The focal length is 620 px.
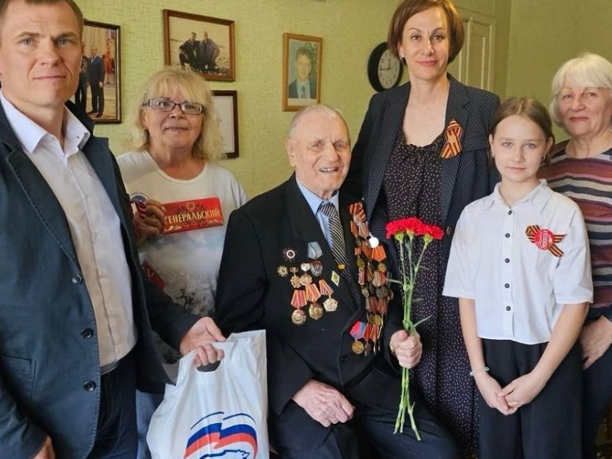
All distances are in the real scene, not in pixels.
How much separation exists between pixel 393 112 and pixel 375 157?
0.55 feet

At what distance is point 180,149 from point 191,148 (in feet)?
0.25

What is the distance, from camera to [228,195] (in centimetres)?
216

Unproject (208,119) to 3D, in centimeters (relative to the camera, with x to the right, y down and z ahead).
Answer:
(-33, -37, 210)

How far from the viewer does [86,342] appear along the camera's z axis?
4.19ft

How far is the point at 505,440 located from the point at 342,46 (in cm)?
275

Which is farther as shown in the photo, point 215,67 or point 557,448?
point 215,67

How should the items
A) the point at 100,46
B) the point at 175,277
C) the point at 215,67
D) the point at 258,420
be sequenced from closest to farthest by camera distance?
the point at 258,420
the point at 175,277
the point at 100,46
the point at 215,67

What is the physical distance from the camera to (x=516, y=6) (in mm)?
5795

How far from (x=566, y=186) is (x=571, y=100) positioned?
0.25 metres

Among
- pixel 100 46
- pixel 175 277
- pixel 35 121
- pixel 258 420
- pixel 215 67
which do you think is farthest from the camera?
pixel 215 67

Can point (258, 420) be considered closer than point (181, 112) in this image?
Yes

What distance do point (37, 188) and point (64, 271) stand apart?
169 millimetres

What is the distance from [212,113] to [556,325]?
1265 millimetres

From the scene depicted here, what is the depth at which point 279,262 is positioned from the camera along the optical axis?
1.78 metres

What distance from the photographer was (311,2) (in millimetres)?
3580

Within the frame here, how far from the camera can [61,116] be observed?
1.35 metres

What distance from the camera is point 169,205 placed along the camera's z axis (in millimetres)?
1960

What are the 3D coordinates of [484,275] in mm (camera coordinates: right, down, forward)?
(502, 130, 1743)

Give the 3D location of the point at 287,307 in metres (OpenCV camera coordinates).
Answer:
(-0.05, 0.22, 1.78)

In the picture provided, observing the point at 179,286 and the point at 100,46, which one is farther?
the point at 100,46

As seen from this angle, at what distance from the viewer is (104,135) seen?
8.50 feet

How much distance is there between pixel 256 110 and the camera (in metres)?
3.33
